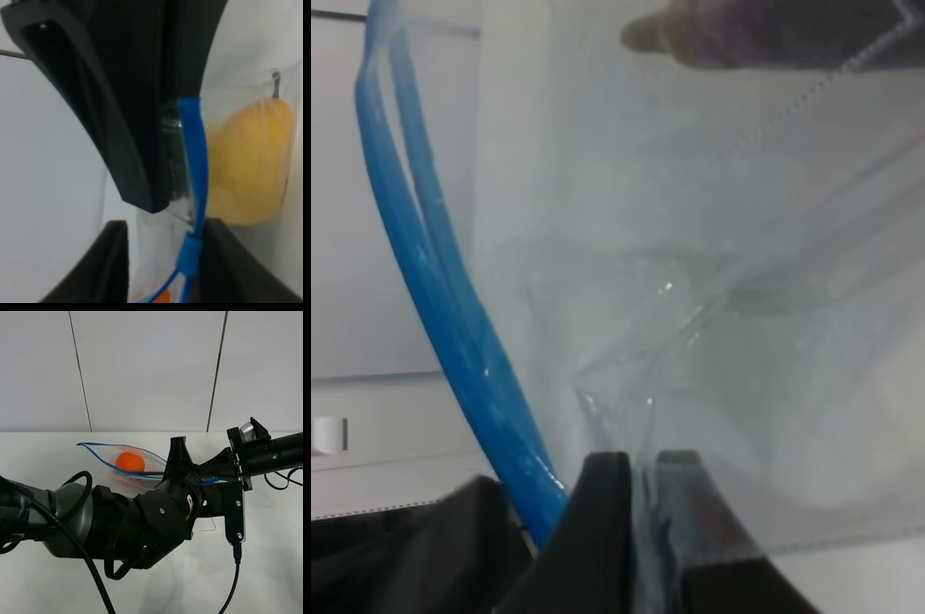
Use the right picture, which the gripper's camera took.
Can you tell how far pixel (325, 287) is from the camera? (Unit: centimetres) 92.0 cm or so.
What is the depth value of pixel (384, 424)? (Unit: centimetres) 142.1 cm or so.
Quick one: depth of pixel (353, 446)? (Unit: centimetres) 141.8 cm.
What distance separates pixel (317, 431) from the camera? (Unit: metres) Close to 1.380 m.
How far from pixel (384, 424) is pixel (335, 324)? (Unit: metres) About 0.505 m.
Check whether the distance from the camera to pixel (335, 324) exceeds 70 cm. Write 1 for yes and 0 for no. 1
